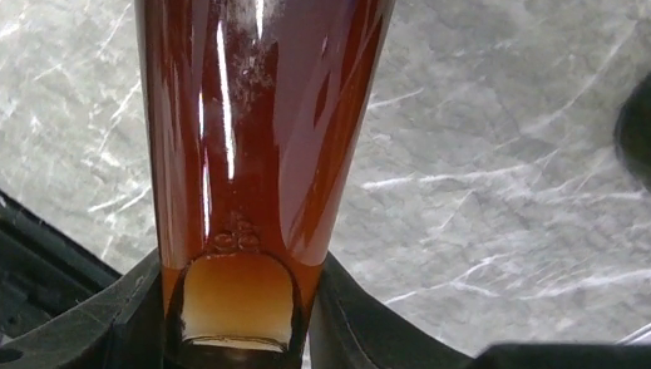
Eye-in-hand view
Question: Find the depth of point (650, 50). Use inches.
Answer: 10.3 inches.

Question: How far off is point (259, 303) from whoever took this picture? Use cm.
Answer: Around 11.3 centimetres.

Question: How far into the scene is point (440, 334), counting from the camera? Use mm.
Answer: Around 342 millimetres.

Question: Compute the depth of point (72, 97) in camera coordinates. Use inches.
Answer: Close to 10.1 inches.

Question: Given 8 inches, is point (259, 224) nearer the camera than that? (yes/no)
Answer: yes

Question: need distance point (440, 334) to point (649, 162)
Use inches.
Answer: Around 6.0 inches.

